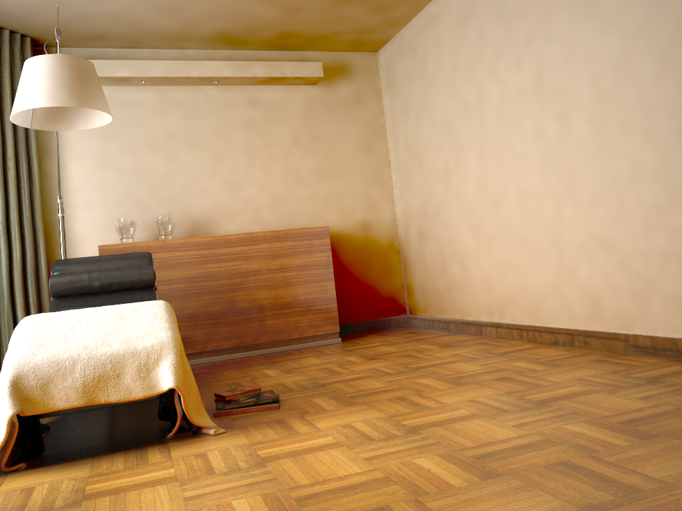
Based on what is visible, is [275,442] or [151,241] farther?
[151,241]

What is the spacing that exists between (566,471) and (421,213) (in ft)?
11.5

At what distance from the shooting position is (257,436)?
7.49 feet

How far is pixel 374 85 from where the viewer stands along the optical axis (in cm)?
544

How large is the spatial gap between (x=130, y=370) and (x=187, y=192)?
2792 mm

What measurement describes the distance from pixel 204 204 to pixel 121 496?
3326 millimetres

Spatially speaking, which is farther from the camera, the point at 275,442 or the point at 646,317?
the point at 646,317

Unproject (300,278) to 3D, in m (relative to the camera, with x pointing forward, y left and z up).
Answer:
(4.68, 0.30, -0.17)

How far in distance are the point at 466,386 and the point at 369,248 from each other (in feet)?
8.88

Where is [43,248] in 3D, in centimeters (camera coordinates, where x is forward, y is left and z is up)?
(429, 208, 5)

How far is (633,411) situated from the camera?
2.07 metres

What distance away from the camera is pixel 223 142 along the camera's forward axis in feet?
16.3

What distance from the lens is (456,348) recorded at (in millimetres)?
3841

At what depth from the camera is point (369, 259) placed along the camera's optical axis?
210 inches

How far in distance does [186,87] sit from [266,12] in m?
0.98

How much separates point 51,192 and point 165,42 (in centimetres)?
145

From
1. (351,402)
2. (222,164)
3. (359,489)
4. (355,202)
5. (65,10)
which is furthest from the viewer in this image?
(355,202)

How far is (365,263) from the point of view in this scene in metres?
5.32

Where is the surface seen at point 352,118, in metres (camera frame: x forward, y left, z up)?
(5.36, -0.10, 1.21)

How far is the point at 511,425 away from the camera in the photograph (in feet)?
6.80

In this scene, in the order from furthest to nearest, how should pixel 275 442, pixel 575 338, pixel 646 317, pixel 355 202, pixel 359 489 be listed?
pixel 355 202 > pixel 575 338 > pixel 646 317 > pixel 275 442 > pixel 359 489

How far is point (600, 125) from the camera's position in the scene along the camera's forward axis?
306 cm
